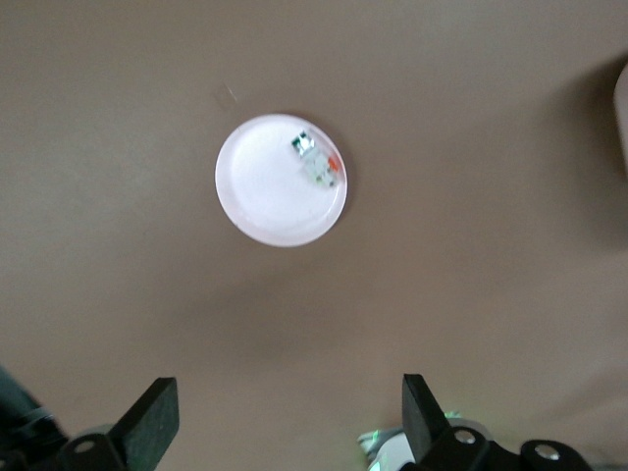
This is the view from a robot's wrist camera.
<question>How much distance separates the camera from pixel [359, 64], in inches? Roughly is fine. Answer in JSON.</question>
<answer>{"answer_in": 19}</answer>
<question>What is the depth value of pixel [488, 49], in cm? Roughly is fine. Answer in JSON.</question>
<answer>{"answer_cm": 45}</answer>
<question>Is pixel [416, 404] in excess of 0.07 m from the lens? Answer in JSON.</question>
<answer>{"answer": true}</answer>
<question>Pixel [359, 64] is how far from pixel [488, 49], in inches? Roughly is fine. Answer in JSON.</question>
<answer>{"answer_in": 6}</answer>
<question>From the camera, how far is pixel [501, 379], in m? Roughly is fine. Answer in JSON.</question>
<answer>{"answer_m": 0.63}</answer>
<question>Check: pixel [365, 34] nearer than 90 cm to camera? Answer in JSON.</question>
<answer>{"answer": true}</answer>
